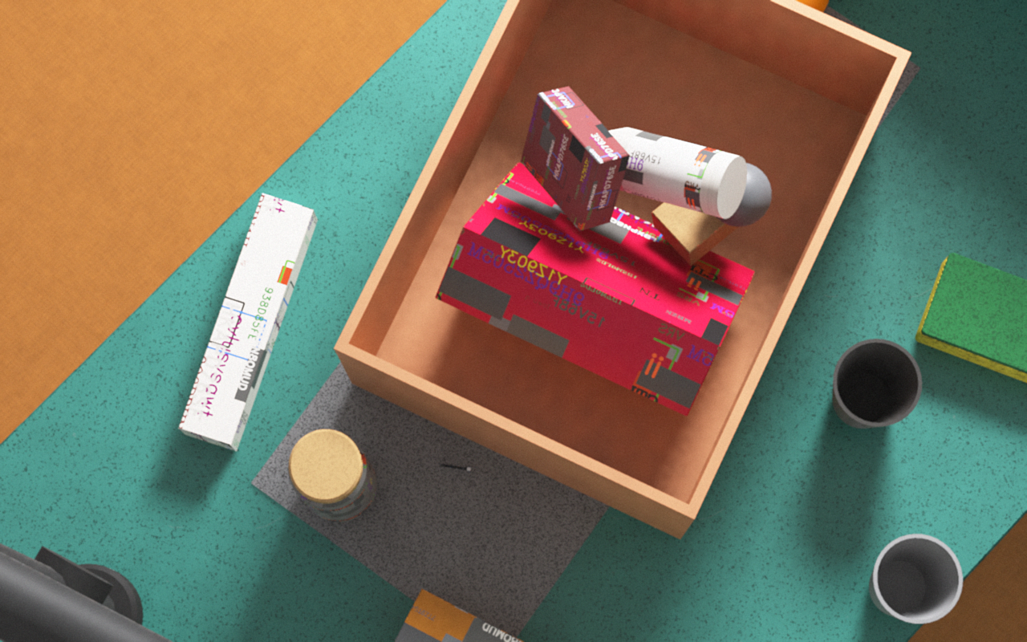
- distance camera the bottle at pixel (682, 173)
(1) 1.73 metres
(2) 1.04 metres
- 1
- In three-dimensional space, how far apart are the box at pixel (594, 291) and the bottle at pixel (682, 173)?
(1) 0.22 metres
(2) 0.03 metres
(3) 0.06 metres
(4) 0.11 metres
- 4
- Depth to the jar at pixel (332, 475), please.
(1) 1.74 metres
(2) 0.95 metres
(3) 3.20 metres
- 1
